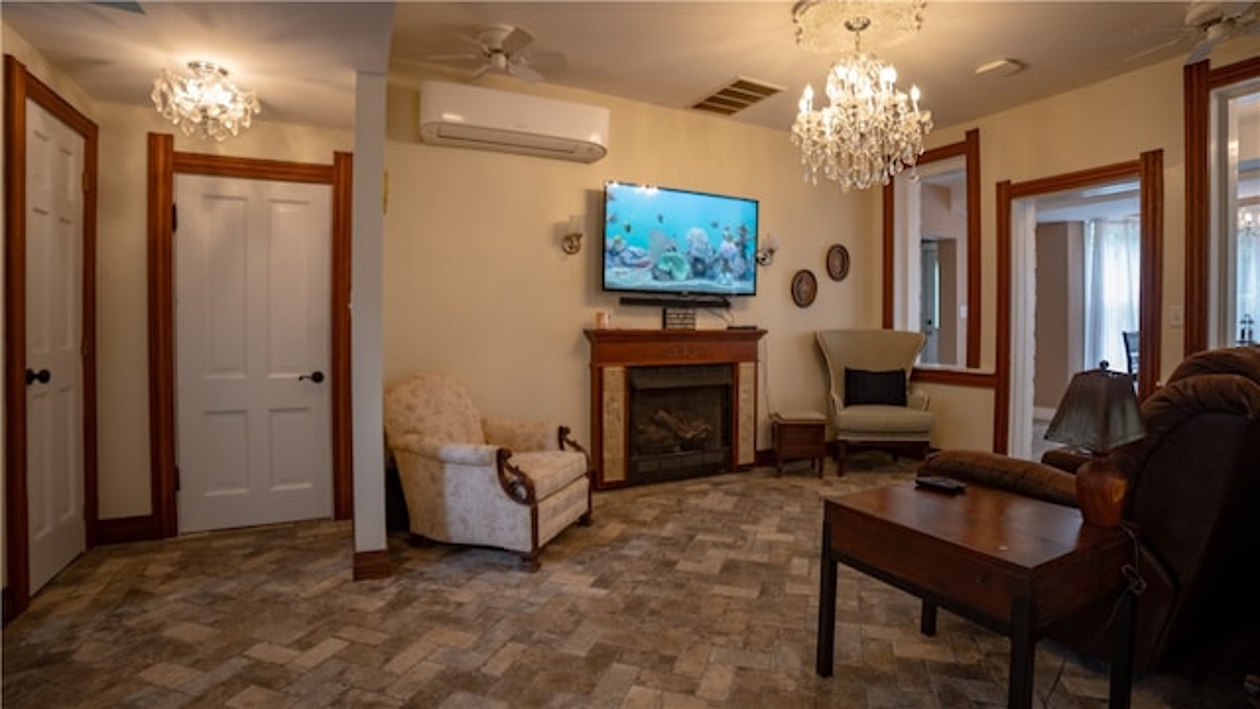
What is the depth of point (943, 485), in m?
2.110
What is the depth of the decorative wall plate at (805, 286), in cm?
530.1
